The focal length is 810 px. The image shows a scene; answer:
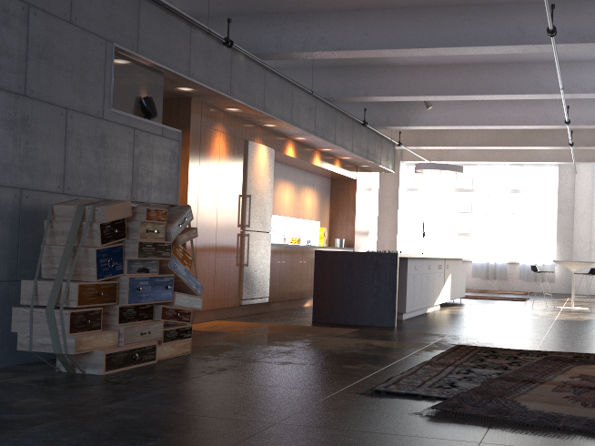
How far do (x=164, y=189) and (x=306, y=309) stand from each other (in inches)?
206

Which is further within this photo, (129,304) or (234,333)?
(234,333)

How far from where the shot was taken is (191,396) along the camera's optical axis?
5.12 meters

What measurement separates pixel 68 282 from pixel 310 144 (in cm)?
797

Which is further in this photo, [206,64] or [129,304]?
[206,64]

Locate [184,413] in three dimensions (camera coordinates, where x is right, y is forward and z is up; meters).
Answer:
(-0.63, 4.58, -1.07)

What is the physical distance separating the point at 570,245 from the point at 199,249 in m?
15.5

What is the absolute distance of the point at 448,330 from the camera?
10.0m

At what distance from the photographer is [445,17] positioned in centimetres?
972

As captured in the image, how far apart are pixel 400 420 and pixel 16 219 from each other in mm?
3395

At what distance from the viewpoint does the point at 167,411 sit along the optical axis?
4.62 meters

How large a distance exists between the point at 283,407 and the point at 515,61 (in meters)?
8.86

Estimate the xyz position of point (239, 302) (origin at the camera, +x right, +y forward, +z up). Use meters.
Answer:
(-0.79, 11.18, -1.10)

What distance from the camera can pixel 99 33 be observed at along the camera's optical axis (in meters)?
7.20

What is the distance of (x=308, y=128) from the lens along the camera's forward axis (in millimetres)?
12183

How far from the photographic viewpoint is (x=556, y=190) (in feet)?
75.1

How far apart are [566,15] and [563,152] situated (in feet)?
37.9

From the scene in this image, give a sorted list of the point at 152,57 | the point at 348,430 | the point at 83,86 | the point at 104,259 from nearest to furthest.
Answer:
the point at 348,430
the point at 104,259
the point at 83,86
the point at 152,57

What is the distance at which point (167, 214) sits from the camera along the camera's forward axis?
704 cm

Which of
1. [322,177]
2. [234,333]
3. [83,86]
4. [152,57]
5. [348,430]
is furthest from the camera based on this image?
[322,177]

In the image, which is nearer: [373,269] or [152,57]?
[152,57]

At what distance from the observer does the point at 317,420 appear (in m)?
4.44

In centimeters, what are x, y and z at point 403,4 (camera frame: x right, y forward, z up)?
(128, 974, 264)
